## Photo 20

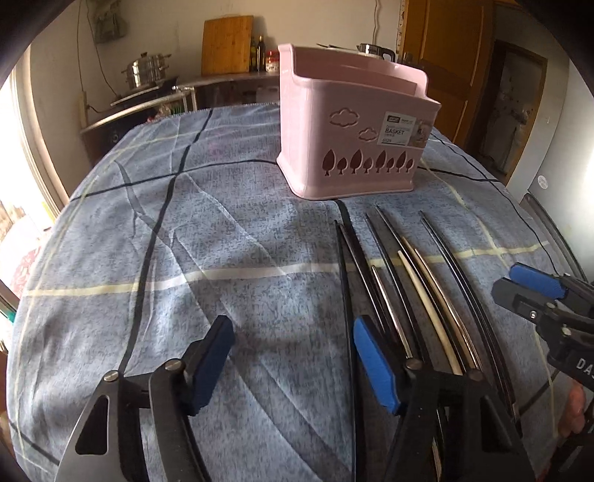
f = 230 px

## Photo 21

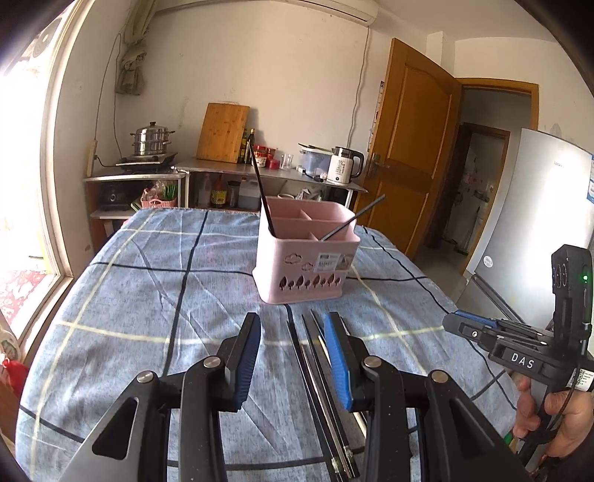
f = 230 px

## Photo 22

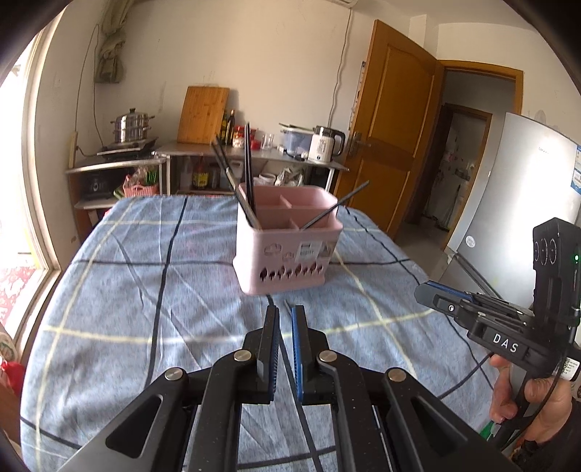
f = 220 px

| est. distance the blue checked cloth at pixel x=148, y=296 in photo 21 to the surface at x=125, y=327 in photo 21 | 67 millimeters. |
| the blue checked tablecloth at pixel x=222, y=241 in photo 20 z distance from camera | 164 millimeters. |
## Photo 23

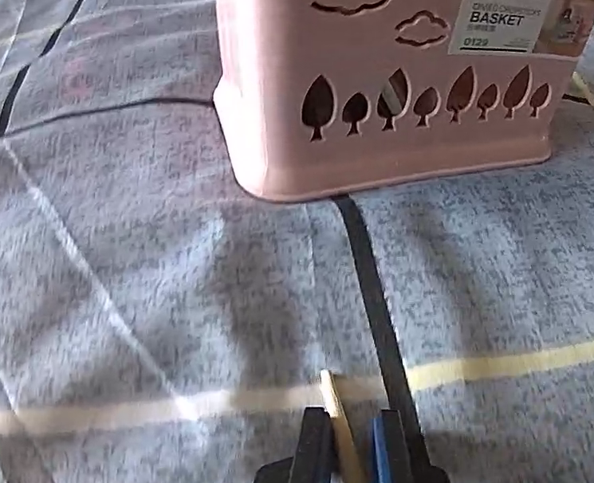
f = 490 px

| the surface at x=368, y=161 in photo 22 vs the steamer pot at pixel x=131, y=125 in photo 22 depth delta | 534 millimeters. |
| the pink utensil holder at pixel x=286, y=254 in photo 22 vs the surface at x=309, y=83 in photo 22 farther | The surface at x=309, y=83 in photo 22. |
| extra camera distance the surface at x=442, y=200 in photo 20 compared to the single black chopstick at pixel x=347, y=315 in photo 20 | 86 millimeters. |
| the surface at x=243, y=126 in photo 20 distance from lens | 325 millimeters. |
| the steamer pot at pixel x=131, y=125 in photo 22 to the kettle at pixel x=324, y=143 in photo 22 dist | 1207 millimeters. |
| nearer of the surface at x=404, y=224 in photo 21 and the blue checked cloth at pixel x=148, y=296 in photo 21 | The blue checked cloth at pixel x=148, y=296 in photo 21. |
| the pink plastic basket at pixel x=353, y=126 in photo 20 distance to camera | 158 millimeters. |
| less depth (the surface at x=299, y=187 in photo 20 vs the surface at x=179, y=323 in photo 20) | The surface at x=179, y=323 in photo 20. |
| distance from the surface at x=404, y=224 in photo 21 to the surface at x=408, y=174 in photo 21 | 436 millimeters. |
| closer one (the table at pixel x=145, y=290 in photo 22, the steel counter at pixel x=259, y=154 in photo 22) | The table. |
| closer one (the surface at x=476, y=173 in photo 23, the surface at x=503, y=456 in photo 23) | The surface at x=503, y=456 in photo 23. |
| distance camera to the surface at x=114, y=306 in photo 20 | 125 millimeters. |
